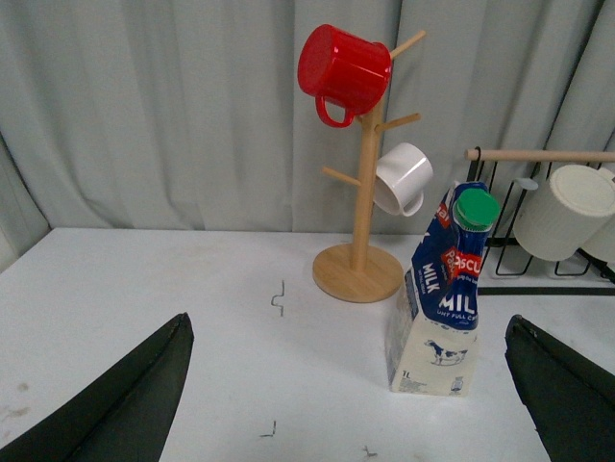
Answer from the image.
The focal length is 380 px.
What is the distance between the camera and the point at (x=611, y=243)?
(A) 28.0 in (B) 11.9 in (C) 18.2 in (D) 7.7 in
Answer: C
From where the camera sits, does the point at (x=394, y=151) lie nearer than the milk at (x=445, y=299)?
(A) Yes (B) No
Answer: B
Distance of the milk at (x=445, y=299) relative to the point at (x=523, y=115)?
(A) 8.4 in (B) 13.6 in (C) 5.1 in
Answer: B
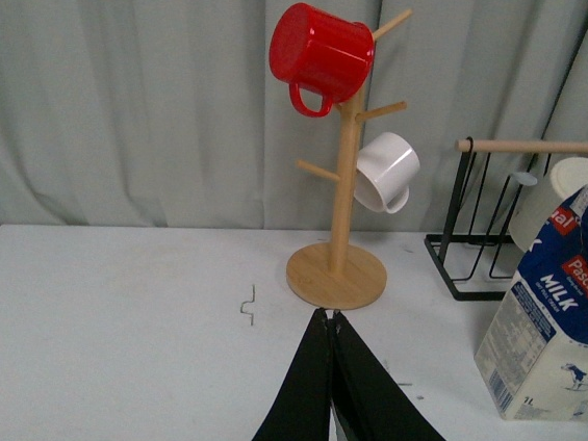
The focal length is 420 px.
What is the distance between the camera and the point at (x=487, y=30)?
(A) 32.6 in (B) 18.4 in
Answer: B
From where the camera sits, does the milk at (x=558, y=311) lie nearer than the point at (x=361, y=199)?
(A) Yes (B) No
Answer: A
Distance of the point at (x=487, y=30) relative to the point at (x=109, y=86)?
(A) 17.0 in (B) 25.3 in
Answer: A
